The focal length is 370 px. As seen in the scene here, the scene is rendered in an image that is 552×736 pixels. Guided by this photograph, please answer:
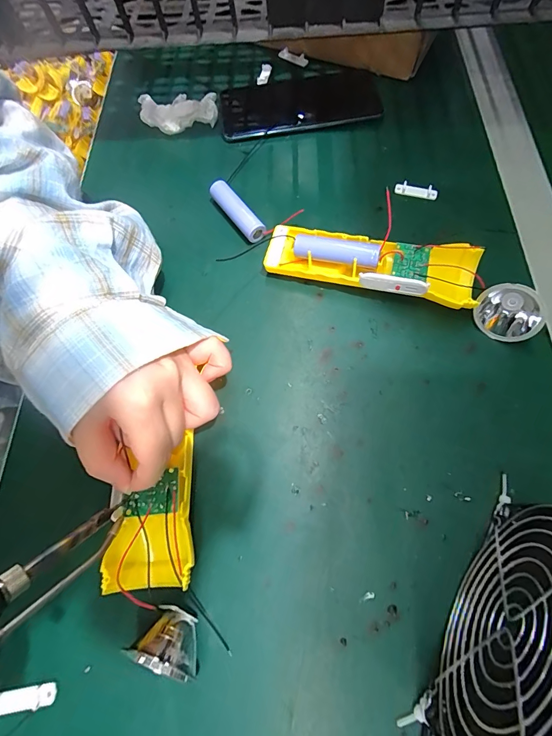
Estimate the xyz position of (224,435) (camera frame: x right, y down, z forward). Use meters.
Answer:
(-0.036, 0.046, 0.267)

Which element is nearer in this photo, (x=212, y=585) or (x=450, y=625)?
(x=450, y=625)

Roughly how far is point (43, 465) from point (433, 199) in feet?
1.428

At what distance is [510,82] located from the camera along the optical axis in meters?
0.359

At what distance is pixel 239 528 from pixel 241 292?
17.5cm

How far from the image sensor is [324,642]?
0.736ft

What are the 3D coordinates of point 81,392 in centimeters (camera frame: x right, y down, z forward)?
(-9.6, 1.1, 18.6)

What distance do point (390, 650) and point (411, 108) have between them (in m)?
0.454

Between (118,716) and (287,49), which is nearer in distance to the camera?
(118,716)

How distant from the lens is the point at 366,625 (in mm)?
225

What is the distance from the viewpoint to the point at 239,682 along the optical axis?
0.222 meters

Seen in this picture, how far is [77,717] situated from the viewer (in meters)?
0.222

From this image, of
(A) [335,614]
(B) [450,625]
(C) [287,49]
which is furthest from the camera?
(C) [287,49]

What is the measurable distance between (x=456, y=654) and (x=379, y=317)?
0.205 m

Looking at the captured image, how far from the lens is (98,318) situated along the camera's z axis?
195 millimetres

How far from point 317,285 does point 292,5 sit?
20.7 centimetres

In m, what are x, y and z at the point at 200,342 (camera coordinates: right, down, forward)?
(-0.045, -0.017, 0.224)

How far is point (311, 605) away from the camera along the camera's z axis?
23.1 centimetres

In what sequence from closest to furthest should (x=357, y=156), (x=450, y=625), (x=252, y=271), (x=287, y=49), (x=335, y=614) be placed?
(x=450, y=625) < (x=335, y=614) < (x=252, y=271) < (x=357, y=156) < (x=287, y=49)

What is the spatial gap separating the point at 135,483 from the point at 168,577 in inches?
2.49

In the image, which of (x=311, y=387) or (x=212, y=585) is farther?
(x=311, y=387)

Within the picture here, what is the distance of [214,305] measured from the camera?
299mm

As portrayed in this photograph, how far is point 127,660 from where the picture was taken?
0.231m
